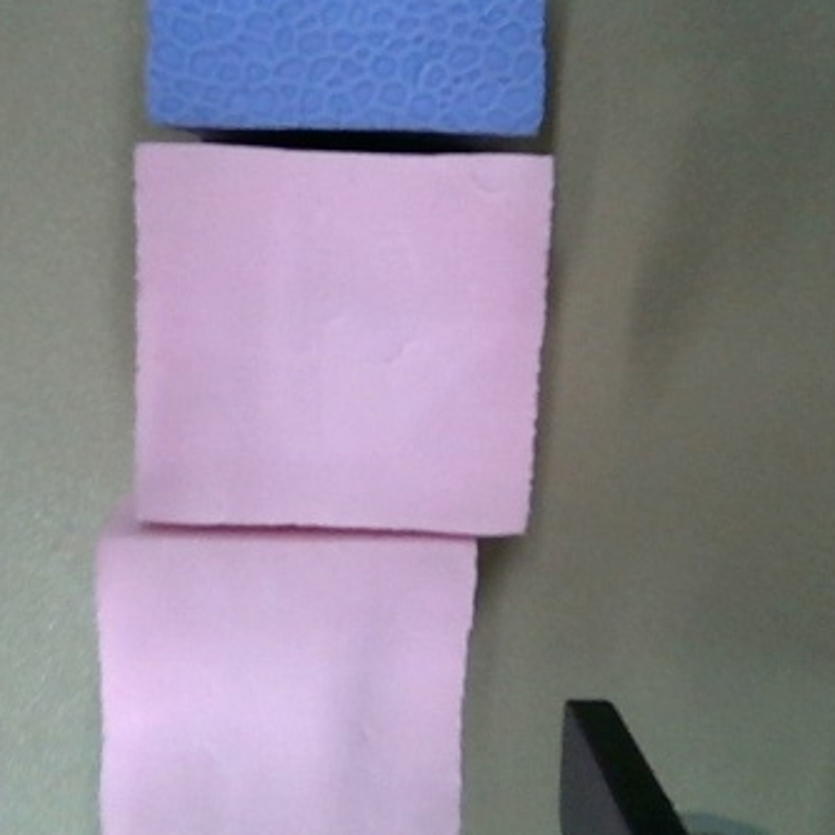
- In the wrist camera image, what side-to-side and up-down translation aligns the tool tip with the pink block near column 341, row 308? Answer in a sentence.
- Relative to where the gripper currently aims, the pink block near column 341, row 308 lies 1.0 cm to the right and 7.5 cm up.
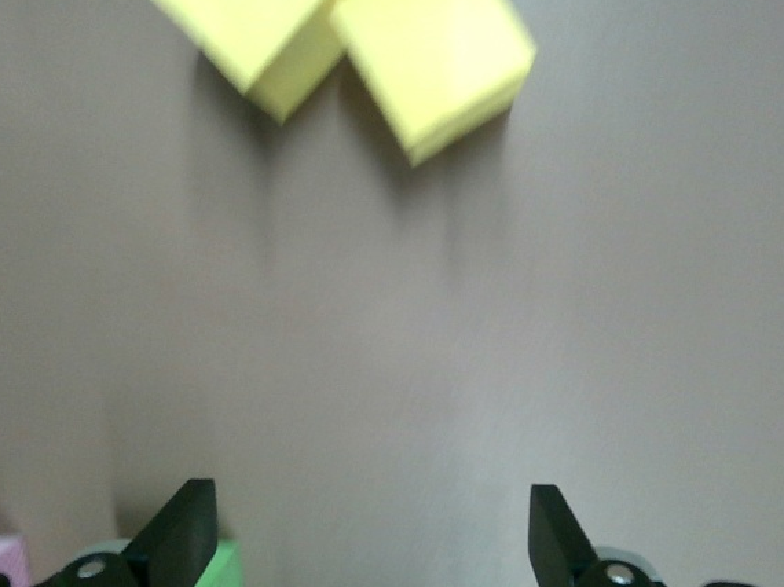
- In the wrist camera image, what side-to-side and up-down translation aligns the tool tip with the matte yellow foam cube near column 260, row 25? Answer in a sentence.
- Relative to where the gripper currently aims, the matte yellow foam cube near column 260, row 25 lies 4.9 cm to the left and 17.2 cm up.
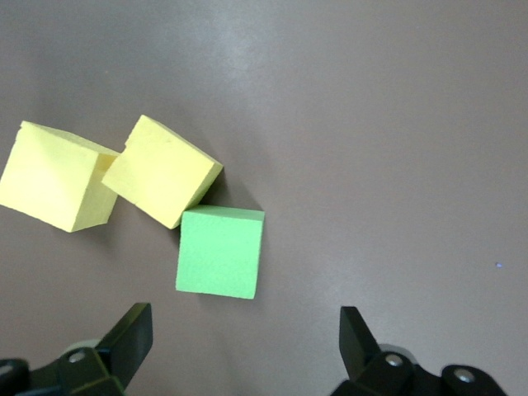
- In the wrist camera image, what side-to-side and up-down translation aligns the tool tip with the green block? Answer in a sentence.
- Relative to where the gripper currently aims, the green block lies 2.4 cm to the left and 2.9 cm up.
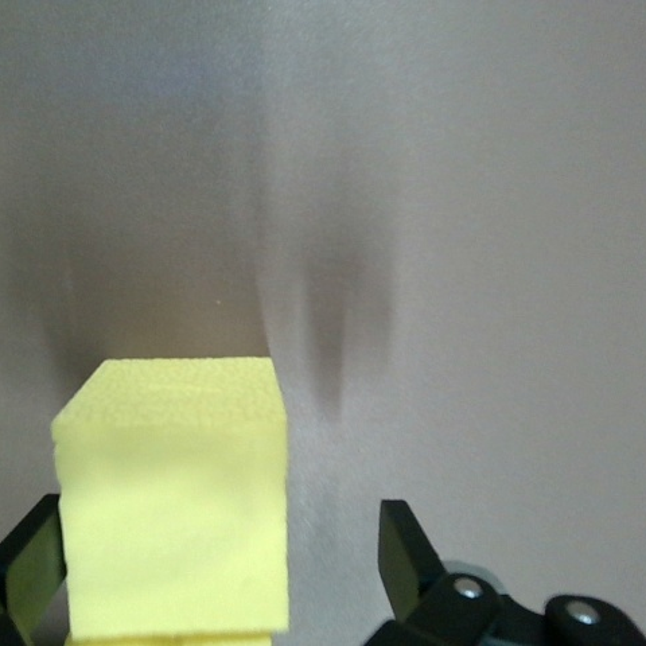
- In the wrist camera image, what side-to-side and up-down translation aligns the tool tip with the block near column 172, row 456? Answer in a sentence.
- Relative to where the gripper currently aims, the block near column 172, row 456 lies 1.1 cm to the left and 3.5 cm up.
